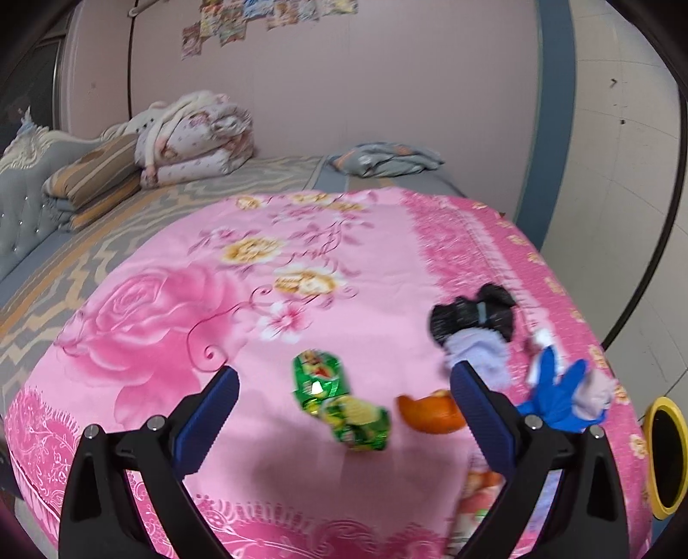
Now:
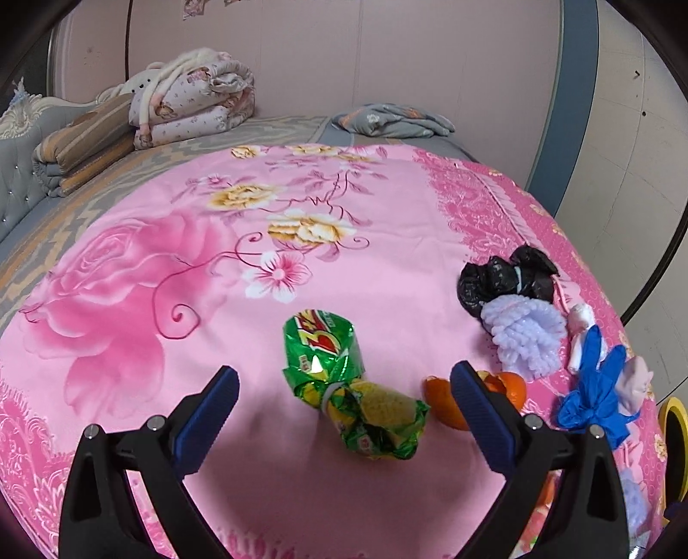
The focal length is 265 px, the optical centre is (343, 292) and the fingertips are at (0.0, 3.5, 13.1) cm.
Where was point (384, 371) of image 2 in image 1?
[367, 391]
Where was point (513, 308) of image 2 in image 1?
[465, 340]
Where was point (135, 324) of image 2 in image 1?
[172, 360]
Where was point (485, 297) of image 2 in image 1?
[452, 330]
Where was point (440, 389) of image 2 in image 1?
[409, 402]
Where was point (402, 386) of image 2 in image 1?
[380, 401]
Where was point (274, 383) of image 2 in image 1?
[286, 401]
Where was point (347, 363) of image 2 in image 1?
[338, 385]
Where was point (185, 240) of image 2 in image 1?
[207, 292]
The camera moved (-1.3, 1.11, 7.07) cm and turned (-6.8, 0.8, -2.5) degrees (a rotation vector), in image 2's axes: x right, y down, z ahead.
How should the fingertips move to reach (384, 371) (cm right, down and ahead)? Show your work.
In image 1: (367, 391)
Lens distortion: small
With the camera's turn undone = (367, 391) rotated by (6.8, -0.8, 2.5) degrees = (359, 357)
Disparity in x = 359 - 384 = -25 px
Pixels from centre = 359 - 343 = 16 px
Depth = (focal length * move right - pixels from centre * move ahead) / disparity = (265 * (-1.3) - 16 * 7.07) / (-25) = (-344.5 - 113.12) / (-25) = -457.62 / (-25) = 18.3 cm
Right of the camera ≈ 2.9 cm
Down from the camera ≈ 5.6 cm
From the fingertips = (right, down, depth) - fingertips = (2.9, 5.6, 18.3) - (0.0, 3.5, 13.1) = (2.9, 2.1, 5.2) cm
Between the fingers? no
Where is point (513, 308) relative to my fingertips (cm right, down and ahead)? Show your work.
In image 1: (465, 340)
Lens distortion: too large to triangulate
Depth ≈ 15.7 cm
Right of the camera ≈ 11.9 cm
Down from the camera ≈ 1.1 cm
From the fingertips = (right, down, depth) - fingertips = (11.9, 1.1, 15.7) - (0.0, 3.5, 13.1) = (11.9, -2.4, 2.6) cm
Between the fingers? no
